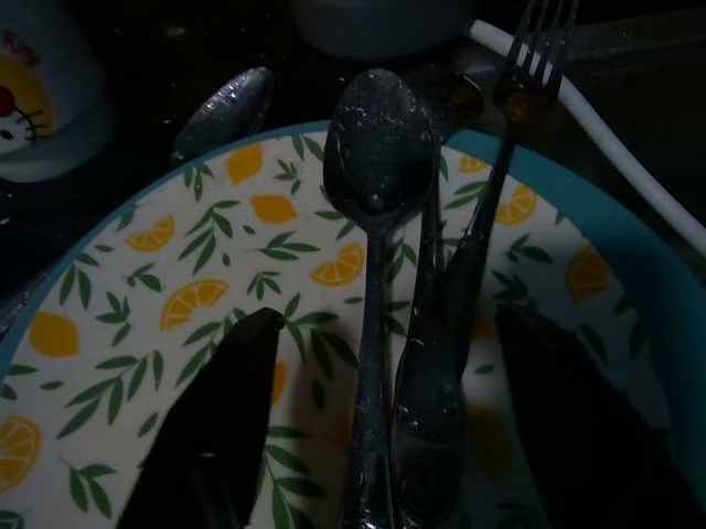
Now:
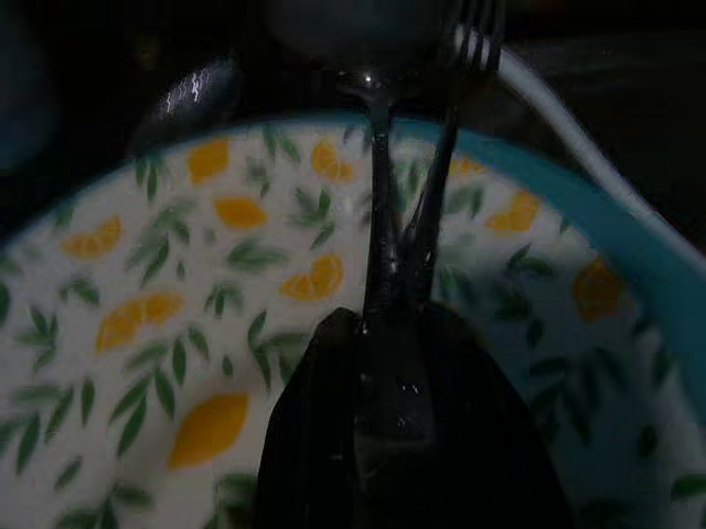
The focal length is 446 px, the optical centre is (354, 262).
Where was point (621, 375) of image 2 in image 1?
[602, 348]
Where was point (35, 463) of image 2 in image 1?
[122, 416]
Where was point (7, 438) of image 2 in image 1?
[98, 396]
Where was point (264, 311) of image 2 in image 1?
[297, 295]
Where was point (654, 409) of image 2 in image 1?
[627, 376]
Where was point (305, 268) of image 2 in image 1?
[331, 257]
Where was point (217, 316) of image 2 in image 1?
[258, 300]
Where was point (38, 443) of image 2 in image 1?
[122, 401]
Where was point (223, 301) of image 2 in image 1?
[263, 287]
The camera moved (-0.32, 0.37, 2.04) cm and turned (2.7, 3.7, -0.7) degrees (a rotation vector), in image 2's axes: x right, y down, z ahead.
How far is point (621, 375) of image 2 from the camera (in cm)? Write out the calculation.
In image 1: (602, 348)
Lens distortion: small
Corrected for the turn = (602, 348) rotated by (-2.7, -3.7, 0.7) degrees = (567, 370)
Shift in x = 567 - 621 = -54 px
Pixels from centre = 567 - 354 = 213 px
Depth = (focal length × move right - pixels from centre × move ahead) / shift = (446 × (-0.32) - 213 × 2.04) / (-54) = (-142.72 - 434.52) / (-54) = -577.24 / (-54) = 10.7 cm
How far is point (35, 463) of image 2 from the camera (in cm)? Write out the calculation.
In image 1: (122, 416)
Lens distortion: small
Corrected for the turn = (122, 416) rotated by (-2.7, -3.7, 0.7) degrees = (77, 443)
Shift in x = 77 - 35 = 42 px
Pixels from centre = 77 - 354 = -277 px
Depth = (focal length × move right - pixels from centre × move ahead) / shift = (446 × (-0.32) - (-277) × 2.04) / 42 = (-142.72 - (-565.08)) / 42 = 422.36 / 42 = 10.1 cm
